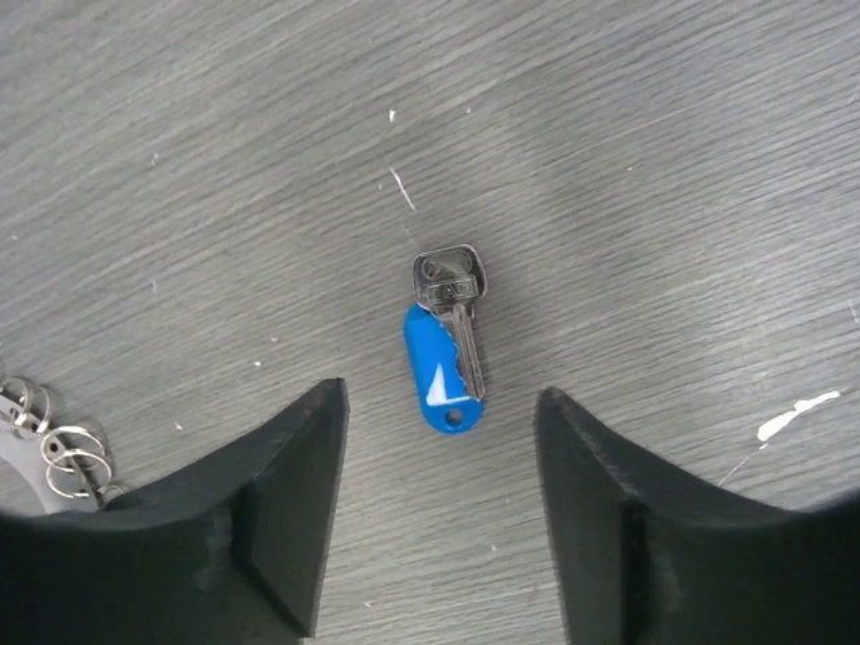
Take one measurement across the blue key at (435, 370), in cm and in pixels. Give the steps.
True size ≈ 4.6 cm
Edges: (409, 309), (462, 431)
Size in the image = sqrt((462 - 409)^2 + (431 - 309)^2) = 133 px
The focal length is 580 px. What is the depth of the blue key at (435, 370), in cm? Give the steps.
Distance = focal length * true size / size in the image = 580 * 4.6 / 133 = 20.1 cm
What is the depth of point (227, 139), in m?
0.210
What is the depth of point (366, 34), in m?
0.196
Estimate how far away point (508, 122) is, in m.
0.191
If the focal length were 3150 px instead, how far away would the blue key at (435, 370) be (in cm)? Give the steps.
Distance = focal length * true size / size in the image = 3150 * 4.6 / 133 = 108.9 cm
